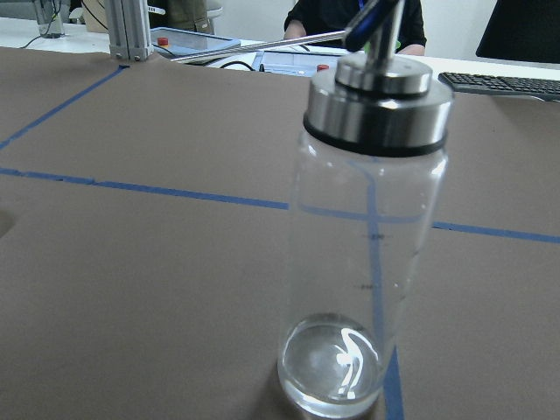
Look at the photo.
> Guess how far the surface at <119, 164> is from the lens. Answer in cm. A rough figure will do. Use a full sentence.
Seen from the camera, the surface at <119, 164> lies at a depth of 41 centimeters.
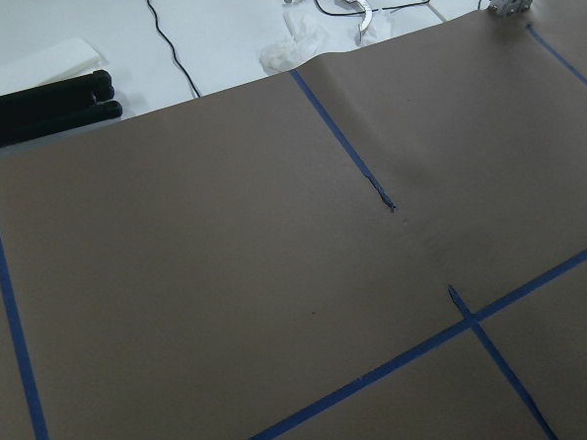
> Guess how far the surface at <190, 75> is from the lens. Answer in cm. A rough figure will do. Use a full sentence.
Seen from the camera, the surface at <190, 75> lies at a depth of 75 centimeters.
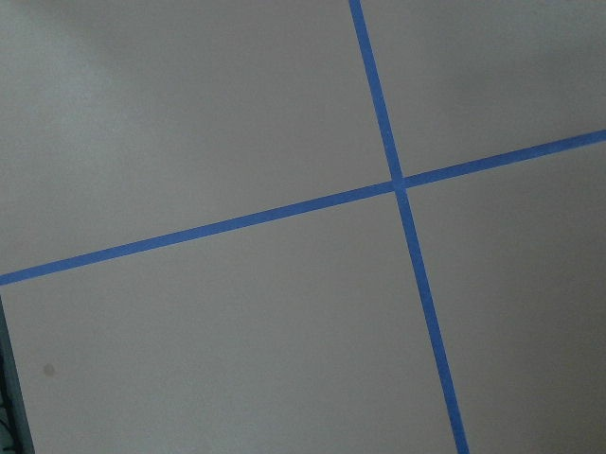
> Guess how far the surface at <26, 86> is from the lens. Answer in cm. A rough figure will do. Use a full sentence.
Seen from the camera, the surface at <26, 86> lies at a depth of 43 centimeters.
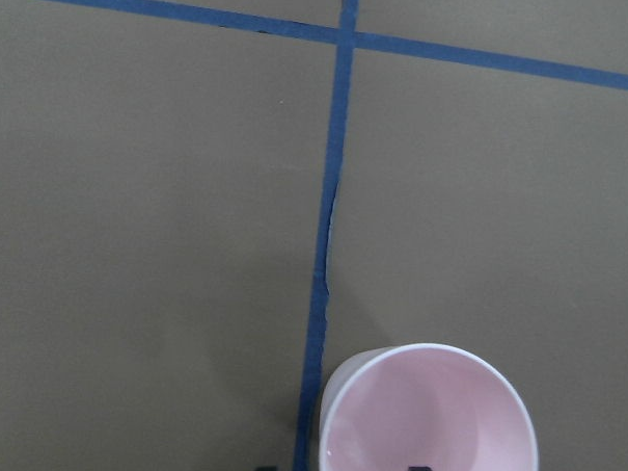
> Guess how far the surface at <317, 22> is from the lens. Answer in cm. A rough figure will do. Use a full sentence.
Seen from the camera, the surface at <317, 22> lies at a depth of 27 centimeters.
